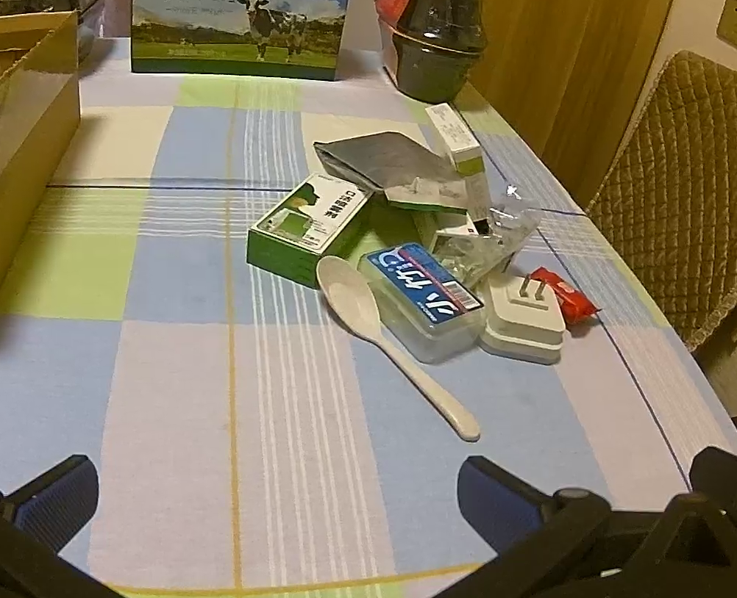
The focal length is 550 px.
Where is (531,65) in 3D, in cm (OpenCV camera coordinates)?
(31.8, -43.5, 93.6)

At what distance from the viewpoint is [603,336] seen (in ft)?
1.380

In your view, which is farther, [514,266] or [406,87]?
[406,87]

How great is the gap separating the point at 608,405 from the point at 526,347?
0.076m

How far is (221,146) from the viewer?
0.518 meters

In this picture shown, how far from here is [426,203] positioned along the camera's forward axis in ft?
1.360

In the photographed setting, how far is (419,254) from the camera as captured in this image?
15.49 inches

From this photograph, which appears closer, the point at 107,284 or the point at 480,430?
the point at 480,430

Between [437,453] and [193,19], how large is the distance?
591 mm

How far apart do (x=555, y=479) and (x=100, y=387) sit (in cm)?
27.2

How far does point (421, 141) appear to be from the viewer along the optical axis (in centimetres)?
62.0

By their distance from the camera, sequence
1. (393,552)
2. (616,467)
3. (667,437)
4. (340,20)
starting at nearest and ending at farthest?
(393,552), (616,467), (667,437), (340,20)

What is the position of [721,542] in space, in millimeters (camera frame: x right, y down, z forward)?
(60, 38, 69)

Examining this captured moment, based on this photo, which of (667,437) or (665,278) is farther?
(665,278)

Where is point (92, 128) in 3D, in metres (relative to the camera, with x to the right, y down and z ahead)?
(-0.284, -0.186, 0.505)

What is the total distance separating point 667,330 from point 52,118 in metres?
0.578

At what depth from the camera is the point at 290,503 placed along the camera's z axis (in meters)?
0.257

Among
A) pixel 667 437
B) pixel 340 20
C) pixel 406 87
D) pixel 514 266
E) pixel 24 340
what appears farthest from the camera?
pixel 406 87

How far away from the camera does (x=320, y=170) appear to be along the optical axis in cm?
51.9

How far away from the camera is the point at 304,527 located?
9.81 inches

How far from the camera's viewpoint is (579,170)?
113.1cm

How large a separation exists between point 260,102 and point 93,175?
0.245m

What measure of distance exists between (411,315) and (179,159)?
0.928ft
